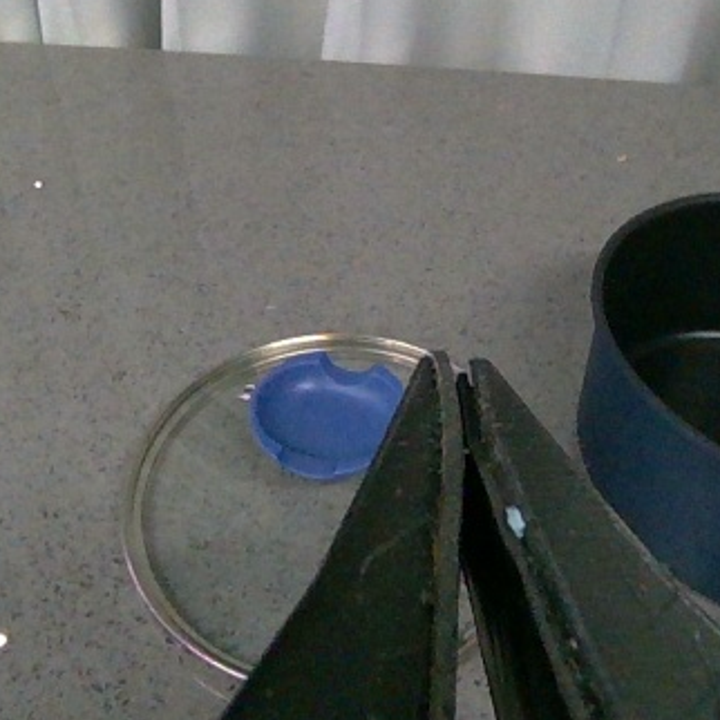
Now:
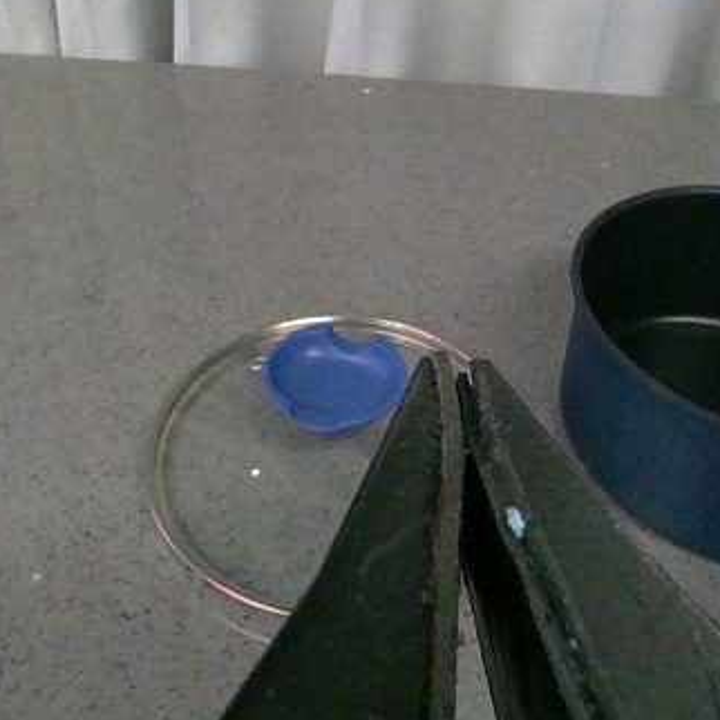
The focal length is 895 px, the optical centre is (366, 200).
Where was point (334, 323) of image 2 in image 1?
[330, 344]
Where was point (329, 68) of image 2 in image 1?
[327, 53]
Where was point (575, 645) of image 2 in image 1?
on the gripper
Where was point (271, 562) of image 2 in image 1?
[260, 621]
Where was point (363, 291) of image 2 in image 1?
[362, 304]
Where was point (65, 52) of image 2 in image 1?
[47, 39]
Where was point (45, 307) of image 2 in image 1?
[18, 324]
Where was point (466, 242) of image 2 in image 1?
[473, 248]
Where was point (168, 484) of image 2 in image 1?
[147, 529]
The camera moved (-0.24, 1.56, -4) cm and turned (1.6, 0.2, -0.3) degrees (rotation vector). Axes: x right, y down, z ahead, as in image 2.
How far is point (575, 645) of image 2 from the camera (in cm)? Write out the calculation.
In image 1: it moves with the camera, so can't triangulate
Estimated depth ≈ 6.1 cm
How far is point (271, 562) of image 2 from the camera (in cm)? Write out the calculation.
In image 1: (260, 621)
Lens distortion: small
With the camera's turn undone = (260, 621) rotated by (-1.6, -0.2, 0.3) degrees = (253, 652)
Parallax in y = 652 - 562 = 90 px
Pixels from centre = 652 - 200 = 452 px
Depth = (focal length × move down - pixels from centre × move ahead) / parallax = (895 × 1.56 - 452 × (-4)) / 90 = (1396.2 - (-1808)) / 90 = 3204.2 / 90 = 35.6 cm
